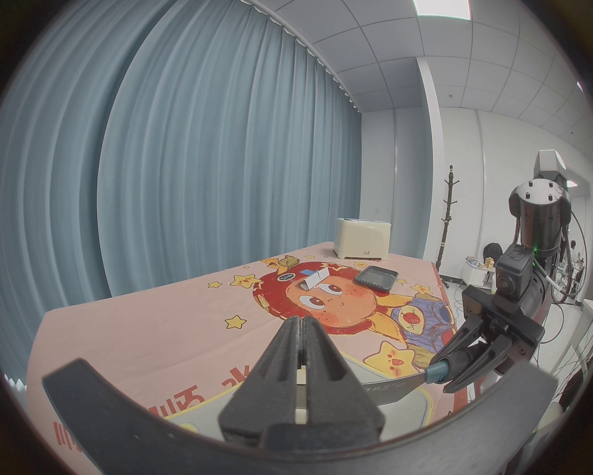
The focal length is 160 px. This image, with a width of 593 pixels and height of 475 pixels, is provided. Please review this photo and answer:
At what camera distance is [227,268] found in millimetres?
998

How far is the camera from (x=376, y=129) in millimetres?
2390

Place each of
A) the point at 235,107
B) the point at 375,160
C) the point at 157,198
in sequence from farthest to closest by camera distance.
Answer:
1. the point at 375,160
2. the point at 235,107
3. the point at 157,198

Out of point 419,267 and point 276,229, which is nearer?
point 419,267

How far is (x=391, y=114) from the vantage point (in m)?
2.167

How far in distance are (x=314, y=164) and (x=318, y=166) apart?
7.4cm

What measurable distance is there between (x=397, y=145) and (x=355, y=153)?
78.2 centimetres

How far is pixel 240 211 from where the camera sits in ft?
3.312

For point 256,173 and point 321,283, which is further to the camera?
point 256,173

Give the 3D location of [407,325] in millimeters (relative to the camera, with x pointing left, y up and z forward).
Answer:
(-210, -168, 243)

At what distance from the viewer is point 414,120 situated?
6.401ft

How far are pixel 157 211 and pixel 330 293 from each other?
0.875 metres

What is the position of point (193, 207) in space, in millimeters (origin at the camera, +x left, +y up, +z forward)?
(566, 164, 782)

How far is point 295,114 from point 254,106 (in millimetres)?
476

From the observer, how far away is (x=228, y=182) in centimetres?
92.2

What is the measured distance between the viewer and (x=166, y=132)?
0.596 m

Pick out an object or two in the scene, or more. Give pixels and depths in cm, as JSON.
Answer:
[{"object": "toaster", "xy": [363, 237], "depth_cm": 62.1}]

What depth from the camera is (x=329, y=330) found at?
24.8cm
